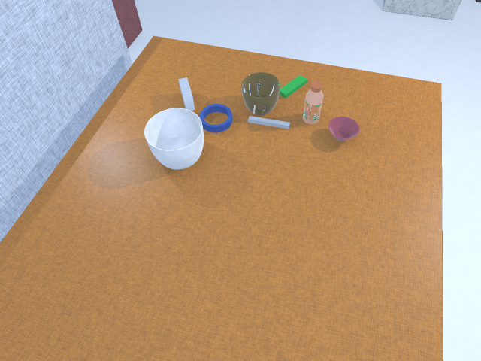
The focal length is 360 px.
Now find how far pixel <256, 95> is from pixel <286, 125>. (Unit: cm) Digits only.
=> 16
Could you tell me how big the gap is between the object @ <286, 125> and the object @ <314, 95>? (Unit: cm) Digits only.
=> 5
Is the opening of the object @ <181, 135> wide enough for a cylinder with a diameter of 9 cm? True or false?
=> True
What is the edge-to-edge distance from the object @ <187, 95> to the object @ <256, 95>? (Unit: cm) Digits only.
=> 15
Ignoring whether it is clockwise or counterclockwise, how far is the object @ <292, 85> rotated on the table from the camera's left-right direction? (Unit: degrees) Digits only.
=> 43
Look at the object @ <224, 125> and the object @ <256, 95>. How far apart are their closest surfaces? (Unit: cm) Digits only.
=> 5
